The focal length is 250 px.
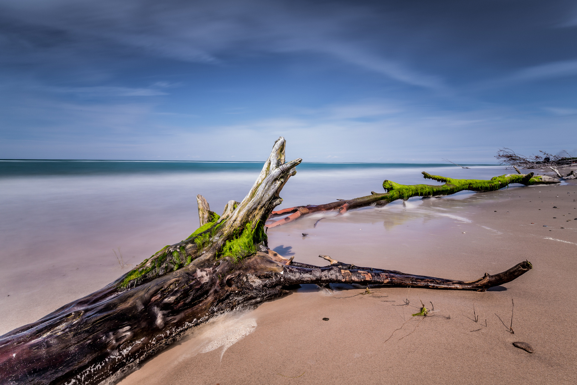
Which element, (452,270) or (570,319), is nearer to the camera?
(570,319)

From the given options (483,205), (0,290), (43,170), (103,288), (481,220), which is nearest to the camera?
(103,288)

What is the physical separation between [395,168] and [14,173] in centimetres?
7232

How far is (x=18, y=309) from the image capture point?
9.70ft

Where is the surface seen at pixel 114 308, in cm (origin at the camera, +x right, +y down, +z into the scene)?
(-140, 93, 204)

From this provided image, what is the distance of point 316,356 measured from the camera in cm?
201

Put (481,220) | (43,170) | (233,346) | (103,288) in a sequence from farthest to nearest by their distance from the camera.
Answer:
(43,170)
(481,220)
(103,288)
(233,346)

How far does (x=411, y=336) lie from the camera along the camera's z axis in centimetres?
217

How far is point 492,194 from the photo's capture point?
1170 cm

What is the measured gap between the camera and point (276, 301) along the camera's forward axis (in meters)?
2.91

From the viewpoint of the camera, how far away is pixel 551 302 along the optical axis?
262 cm

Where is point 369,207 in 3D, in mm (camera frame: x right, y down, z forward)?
(3013, 560, 9367)

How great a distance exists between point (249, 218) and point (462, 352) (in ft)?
8.72

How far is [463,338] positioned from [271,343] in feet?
5.33

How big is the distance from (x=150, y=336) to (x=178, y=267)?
95 cm

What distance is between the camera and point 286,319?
2541 millimetres

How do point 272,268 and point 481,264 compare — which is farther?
point 481,264

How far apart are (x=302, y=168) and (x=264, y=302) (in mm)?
58686

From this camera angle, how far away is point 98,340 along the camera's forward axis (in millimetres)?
1806

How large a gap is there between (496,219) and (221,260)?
7.28m

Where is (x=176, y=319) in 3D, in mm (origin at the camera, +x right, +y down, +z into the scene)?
(-989, 1125, 2234)

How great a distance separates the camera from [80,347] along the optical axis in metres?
1.75

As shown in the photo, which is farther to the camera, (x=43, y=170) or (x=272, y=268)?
(x=43, y=170)
